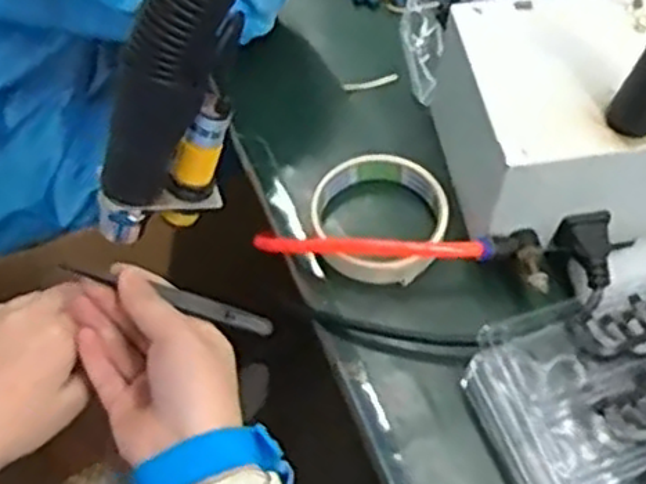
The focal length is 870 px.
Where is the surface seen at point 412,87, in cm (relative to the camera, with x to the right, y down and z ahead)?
(6.3, -10.9, 61.2)

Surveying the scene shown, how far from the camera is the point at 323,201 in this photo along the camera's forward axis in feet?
1.852

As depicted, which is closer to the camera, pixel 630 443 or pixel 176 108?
pixel 176 108

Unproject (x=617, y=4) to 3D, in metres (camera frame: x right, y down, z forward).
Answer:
(0.178, -0.143, 0.526)

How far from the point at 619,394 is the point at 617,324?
4.2cm

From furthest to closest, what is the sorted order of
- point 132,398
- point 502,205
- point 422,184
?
point 422,184 > point 502,205 > point 132,398

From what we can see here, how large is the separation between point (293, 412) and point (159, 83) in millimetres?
713

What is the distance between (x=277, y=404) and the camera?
1.000 meters

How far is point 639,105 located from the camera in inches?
18.02

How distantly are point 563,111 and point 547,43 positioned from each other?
0.174 ft

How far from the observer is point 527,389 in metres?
0.466

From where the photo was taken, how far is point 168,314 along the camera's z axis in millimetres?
419

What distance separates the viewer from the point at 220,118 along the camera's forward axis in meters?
0.359

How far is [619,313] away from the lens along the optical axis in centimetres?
48.5

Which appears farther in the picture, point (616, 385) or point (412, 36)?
point (412, 36)

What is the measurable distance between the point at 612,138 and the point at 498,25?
101 mm

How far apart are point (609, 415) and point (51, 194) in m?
0.479

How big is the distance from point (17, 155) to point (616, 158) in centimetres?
47.4

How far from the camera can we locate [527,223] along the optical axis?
51.9 centimetres

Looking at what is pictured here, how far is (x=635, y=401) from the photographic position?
45.8 centimetres

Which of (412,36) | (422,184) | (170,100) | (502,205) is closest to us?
(170,100)

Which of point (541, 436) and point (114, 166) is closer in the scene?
point (114, 166)

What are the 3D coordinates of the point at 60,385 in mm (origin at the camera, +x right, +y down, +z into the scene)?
(-136, 74, 448)
